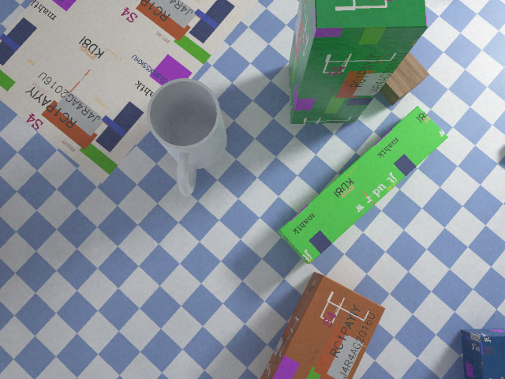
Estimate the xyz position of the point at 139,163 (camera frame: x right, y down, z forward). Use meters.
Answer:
(-0.128, -0.030, 0.494)

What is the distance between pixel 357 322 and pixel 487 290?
0.17m

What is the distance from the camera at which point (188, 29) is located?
51.6cm

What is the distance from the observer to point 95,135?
0.50 metres

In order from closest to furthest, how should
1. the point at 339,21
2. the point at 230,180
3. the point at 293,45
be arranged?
1. the point at 339,21
2. the point at 293,45
3. the point at 230,180

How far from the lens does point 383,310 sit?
40.4 centimetres

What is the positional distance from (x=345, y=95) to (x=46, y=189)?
338 millimetres

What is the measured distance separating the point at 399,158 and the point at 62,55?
0.40 metres

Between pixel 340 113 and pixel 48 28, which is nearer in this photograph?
pixel 340 113

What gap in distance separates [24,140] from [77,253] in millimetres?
144

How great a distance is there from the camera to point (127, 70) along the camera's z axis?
509 mm

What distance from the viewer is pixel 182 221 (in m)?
0.48

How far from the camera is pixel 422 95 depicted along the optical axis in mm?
503

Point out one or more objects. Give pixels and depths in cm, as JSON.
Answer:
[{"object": "mug", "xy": [186, 125], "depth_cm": 49.6}]

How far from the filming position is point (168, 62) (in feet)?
1.67

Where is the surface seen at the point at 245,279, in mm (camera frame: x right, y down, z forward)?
(-8, 97, 475)

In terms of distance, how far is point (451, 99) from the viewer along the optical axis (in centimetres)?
50.2

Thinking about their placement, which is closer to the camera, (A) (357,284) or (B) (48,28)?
(A) (357,284)
